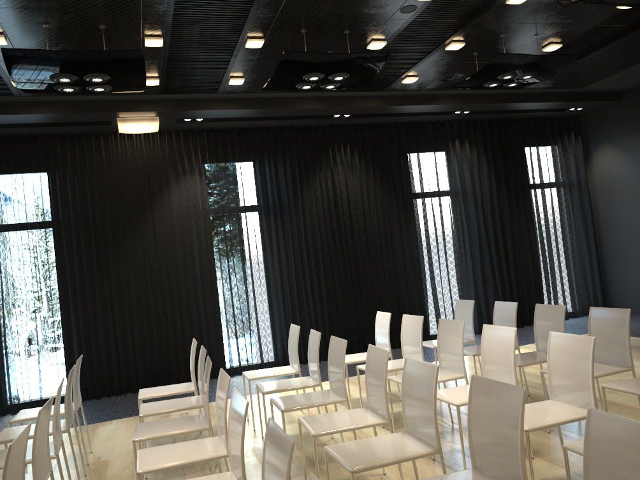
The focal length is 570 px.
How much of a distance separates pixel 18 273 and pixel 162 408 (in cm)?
390

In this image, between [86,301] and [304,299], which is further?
[304,299]

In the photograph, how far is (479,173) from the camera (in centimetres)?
911

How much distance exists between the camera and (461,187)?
902 cm

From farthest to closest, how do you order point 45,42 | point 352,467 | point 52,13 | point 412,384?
point 45,42 > point 52,13 > point 412,384 > point 352,467

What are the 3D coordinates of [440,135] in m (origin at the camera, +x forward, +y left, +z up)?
(8.98, -1.91, 1.66)

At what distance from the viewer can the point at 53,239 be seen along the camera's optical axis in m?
7.27

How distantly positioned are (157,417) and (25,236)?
305 centimetres

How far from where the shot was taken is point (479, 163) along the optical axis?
927 centimetres

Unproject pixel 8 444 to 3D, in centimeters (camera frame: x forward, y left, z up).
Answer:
(561, 308, -203)

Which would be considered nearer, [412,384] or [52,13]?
[412,384]

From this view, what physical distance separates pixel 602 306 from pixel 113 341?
784cm

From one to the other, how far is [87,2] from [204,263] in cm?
395

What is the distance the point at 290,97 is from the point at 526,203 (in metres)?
4.47

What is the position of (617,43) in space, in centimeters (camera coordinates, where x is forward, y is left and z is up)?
(681, -359, 237)

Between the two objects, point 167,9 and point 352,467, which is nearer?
point 352,467

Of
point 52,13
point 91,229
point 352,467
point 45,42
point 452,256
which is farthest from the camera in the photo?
point 452,256

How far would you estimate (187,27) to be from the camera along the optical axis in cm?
510

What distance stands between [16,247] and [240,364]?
127 inches

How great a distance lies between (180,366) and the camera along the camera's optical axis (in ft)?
24.7

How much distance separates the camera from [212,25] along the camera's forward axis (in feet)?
16.8

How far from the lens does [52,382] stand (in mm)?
7034

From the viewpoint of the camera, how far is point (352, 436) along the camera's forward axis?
4630 mm
